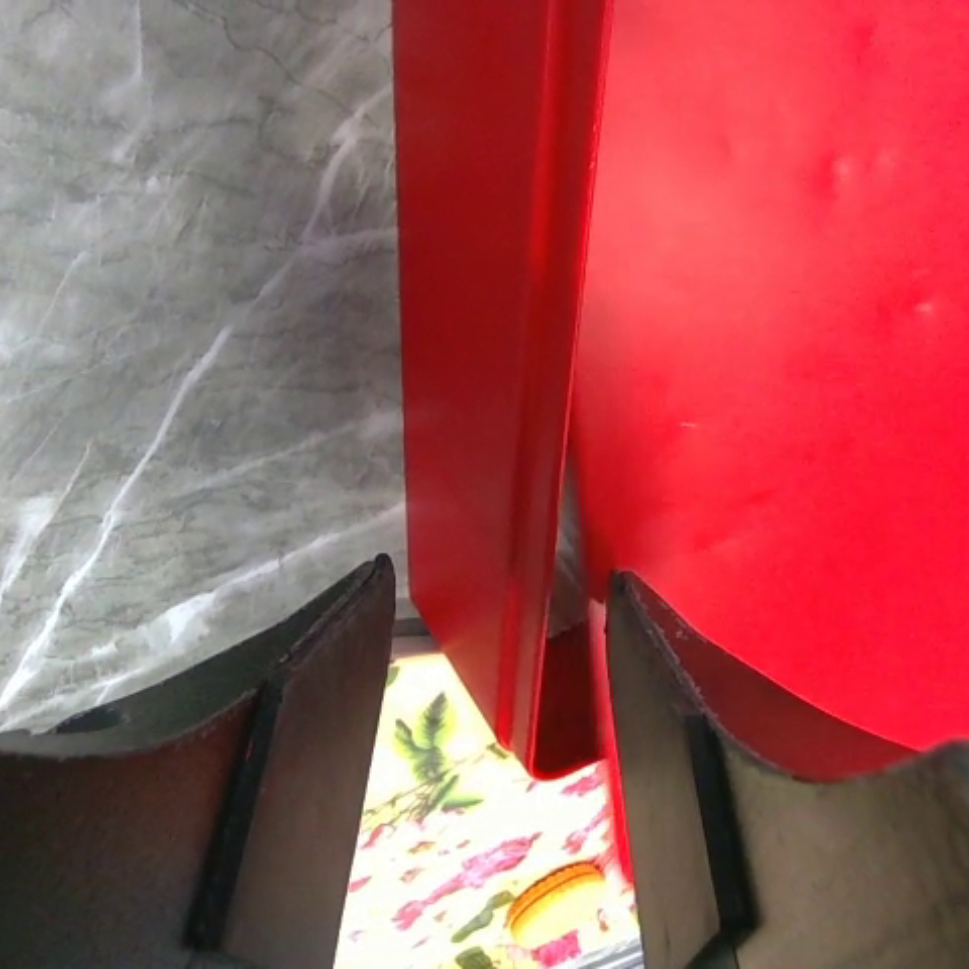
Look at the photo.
Before grasping the tray at (564, 901), does the gripper need to go left? (yes/no)
no

